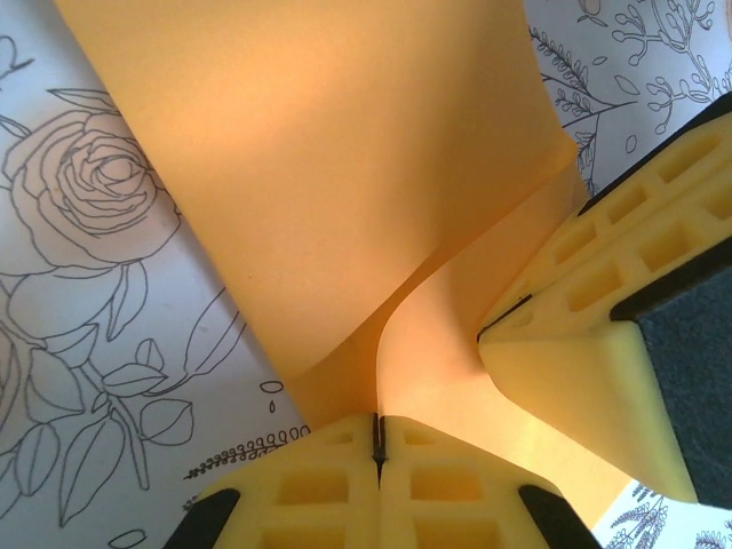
Can you tell me whether the point at column 327, row 391 or the point at column 665, row 134 is closer to the camera?
the point at column 327, row 391
Quick one: depth of the point at column 219, row 426? [centimeters]
about 8.3cm
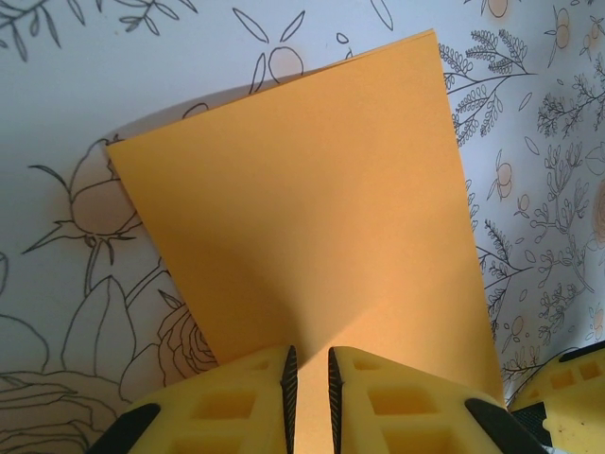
Can you tell me whether the point at column 104, row 54 or the point at column 586, row 380 is closer to the camera?
the point at column 104, row 54
Quick one: depth of the point at column 172, row 166? [centimeters]
about 7.4cm
